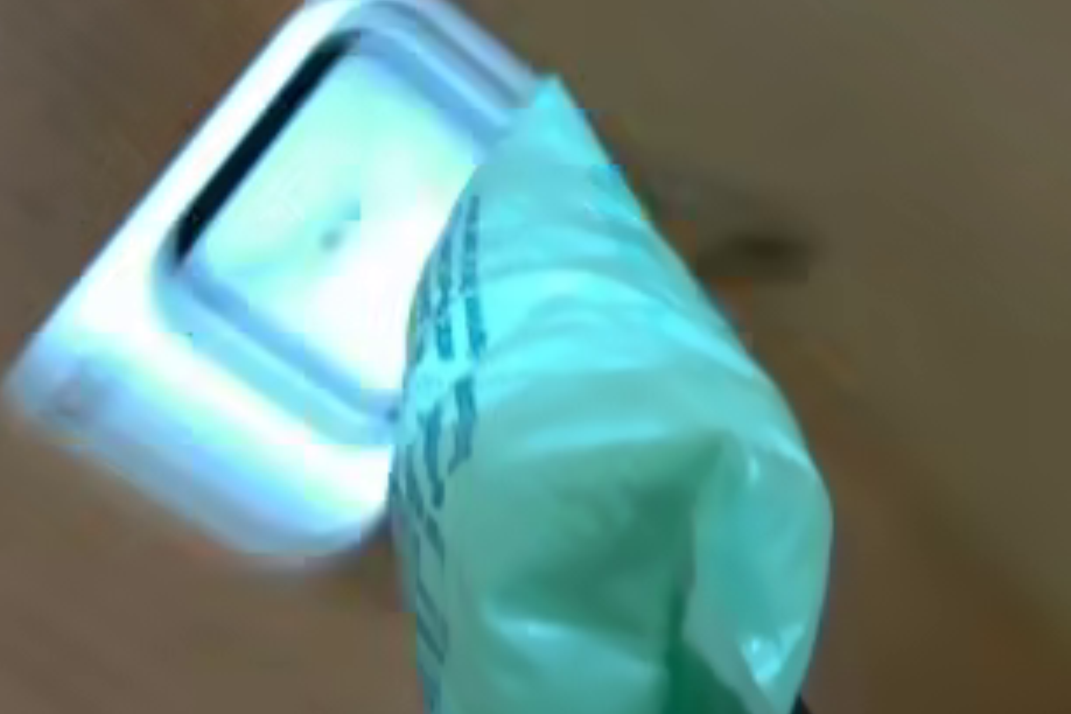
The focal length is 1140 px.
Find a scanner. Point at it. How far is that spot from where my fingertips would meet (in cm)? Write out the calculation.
Where the fingertips would meet: at (627, 704), depth: about 9.5 cm
Scanner: at (260, 292), depth: about 25.7 cm
Forward = object depth - fingertip depth = 25.7 - 9.5 = 16.2 cm
Right of the fingertips: about -8.3 cm
Down from the fingertips: about -3.4 cm
Straight-line distance = sqrt(forward^2 + right^2 + down^2) = sqrt(16.2^2 + (-8.3)^2 + (-3.4)^2) = 18.5 cm
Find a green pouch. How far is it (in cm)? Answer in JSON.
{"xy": [589, 575], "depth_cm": 7.7}
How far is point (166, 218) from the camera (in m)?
0.250
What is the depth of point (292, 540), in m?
0.292
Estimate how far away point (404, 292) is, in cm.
27.0
